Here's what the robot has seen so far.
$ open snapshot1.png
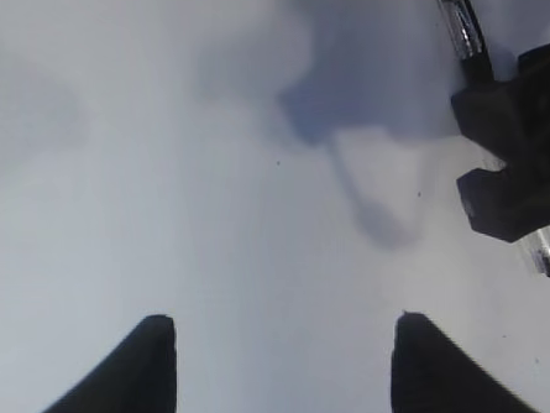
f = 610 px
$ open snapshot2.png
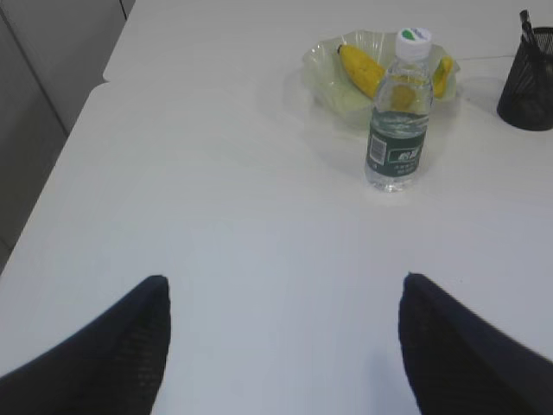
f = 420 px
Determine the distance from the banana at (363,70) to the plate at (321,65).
0.062 m

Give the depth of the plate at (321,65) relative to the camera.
0.640 m

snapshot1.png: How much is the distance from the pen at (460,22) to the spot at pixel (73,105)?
0.169 m

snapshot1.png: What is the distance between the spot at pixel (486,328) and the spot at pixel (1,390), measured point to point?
0.217 m

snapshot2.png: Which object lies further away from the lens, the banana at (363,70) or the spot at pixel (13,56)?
the spot at pixel (13,56)

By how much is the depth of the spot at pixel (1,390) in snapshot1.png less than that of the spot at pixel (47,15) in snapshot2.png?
1.019 m

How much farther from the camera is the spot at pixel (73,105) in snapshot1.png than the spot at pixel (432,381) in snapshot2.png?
0.147 m

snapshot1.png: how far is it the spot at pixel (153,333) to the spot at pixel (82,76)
0.165 m

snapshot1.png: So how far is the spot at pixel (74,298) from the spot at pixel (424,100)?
0.174 m

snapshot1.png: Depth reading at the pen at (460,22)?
0.269 m

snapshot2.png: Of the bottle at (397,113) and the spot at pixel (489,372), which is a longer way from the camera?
the bottle at (397,113)

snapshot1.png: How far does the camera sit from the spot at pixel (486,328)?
0.293 m

